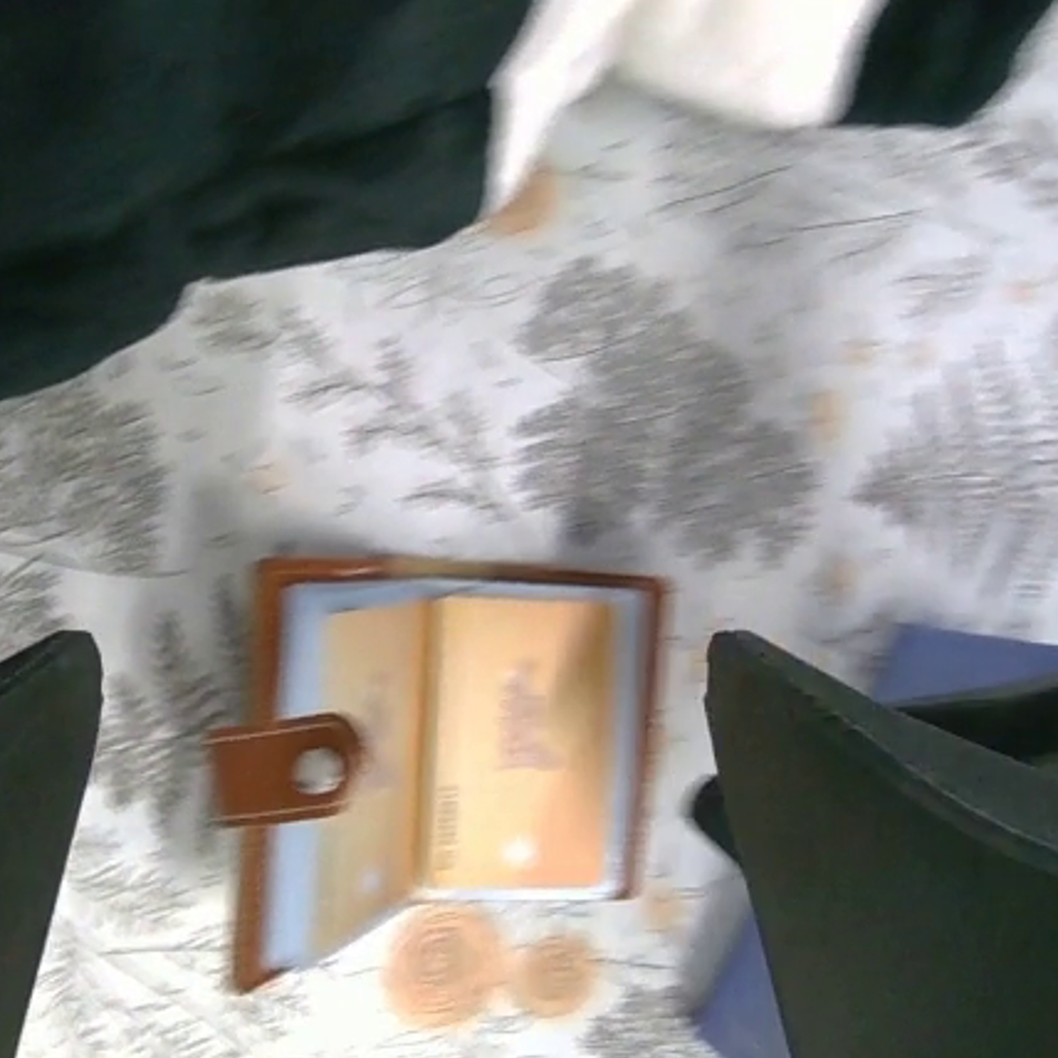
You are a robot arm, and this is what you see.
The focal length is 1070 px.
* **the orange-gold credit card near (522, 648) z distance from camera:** 31.1 centimeters
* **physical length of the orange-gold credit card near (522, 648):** 8.6 centimeters
